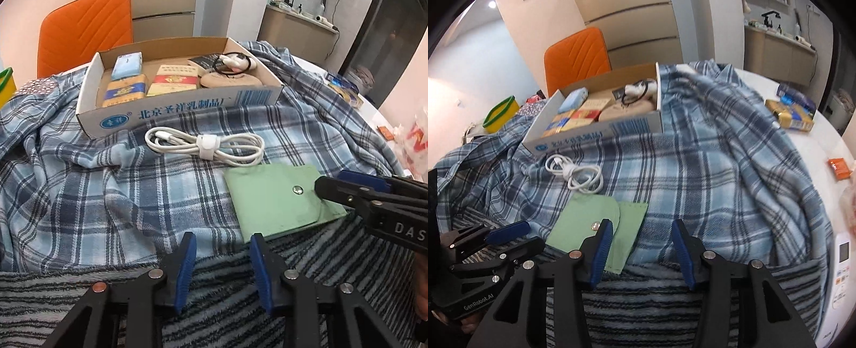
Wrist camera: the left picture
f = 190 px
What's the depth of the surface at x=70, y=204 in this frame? 0.134 m
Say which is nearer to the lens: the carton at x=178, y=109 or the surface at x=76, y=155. the surface at x=76, y=155
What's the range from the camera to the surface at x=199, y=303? 0.084 m
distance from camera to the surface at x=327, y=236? 0.118 m
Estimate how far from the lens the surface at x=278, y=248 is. 0.126 m
